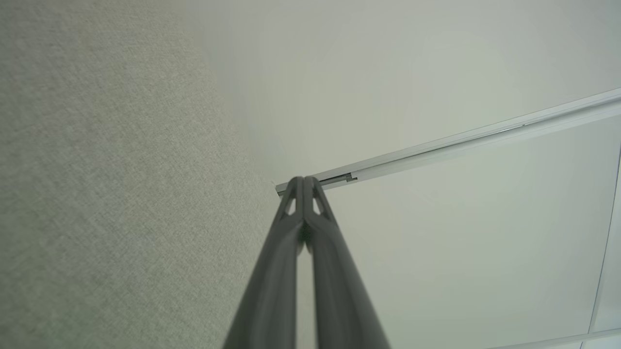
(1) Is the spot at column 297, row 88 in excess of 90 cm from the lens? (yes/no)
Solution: no
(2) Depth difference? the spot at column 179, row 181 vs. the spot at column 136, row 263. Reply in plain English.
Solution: Around 5.7 cm deeper.
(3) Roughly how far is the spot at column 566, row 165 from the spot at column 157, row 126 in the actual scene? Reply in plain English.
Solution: Roughly 94.9 cm in a straight line.
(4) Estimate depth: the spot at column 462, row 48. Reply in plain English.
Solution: Looks like 55.7 cm.
